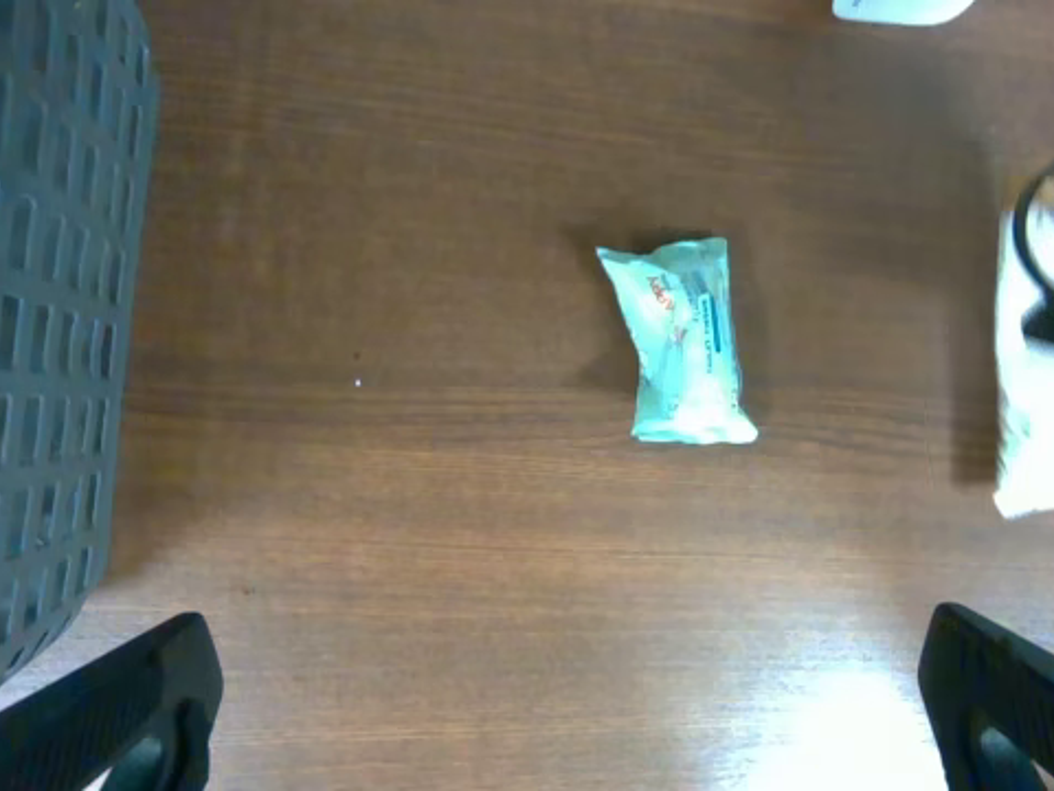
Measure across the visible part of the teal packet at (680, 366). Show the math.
Real size: about 11.4 cm
Edge pixels: (662, 248), (693, 443)
Size in the image = sqrt((693 - 662)^2 + (443 - 248)^2) = 197 px
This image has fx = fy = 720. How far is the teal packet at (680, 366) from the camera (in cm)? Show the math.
Depth = focal length * real size / size in the image = 720 * 11.4 / 197 = 41.7 cm
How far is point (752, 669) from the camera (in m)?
0.439
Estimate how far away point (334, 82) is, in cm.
42.0
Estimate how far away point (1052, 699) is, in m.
0.071
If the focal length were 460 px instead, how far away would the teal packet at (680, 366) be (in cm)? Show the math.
Depth = focal length * real size / size in the image = 460 * 11.4 / 197 = 26.6 cm
